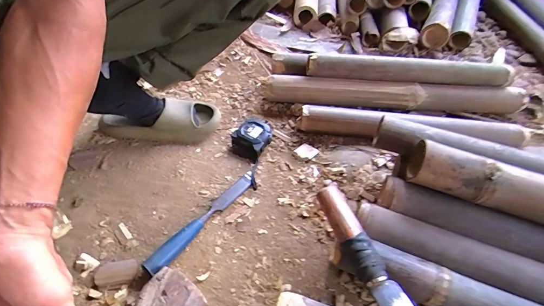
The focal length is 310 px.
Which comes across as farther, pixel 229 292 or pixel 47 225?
pixel 229 292

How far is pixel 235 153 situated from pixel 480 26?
1040mm

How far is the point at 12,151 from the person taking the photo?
25.8 centimetres

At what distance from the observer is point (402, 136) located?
0.49 m

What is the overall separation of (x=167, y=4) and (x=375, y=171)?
0.44m

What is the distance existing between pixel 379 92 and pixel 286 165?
290 millimetres

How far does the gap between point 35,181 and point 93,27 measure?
150 millimetres

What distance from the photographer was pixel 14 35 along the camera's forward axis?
0.27 meters

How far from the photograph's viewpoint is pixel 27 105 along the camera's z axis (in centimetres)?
26.5

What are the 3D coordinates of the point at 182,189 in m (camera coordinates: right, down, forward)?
(-0.153, 0.063, 0.539)

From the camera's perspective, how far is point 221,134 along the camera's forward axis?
65.0cm

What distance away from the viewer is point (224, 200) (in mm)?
521

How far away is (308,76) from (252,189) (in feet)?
0.99

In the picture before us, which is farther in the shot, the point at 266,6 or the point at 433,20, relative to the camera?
the point at 433,20

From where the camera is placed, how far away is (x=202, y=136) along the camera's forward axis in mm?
614

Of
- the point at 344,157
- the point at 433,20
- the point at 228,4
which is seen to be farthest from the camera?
the point at 433,20

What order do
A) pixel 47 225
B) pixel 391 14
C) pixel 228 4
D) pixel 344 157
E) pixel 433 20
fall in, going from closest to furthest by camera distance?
pixel 47 225
pixel 228 4
pixel 344 157
pixel 433 20
pixel 391 14

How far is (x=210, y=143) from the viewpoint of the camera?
626 mm

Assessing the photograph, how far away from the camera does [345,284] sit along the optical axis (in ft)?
1.47

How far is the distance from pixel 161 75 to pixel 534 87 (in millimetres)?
925

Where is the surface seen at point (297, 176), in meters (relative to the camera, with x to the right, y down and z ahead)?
(0.046, 0.044, 0.574)

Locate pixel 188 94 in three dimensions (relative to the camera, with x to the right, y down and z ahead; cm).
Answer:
(-19.8, -14.1, 74.0)

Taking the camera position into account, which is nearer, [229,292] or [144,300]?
[144,300]
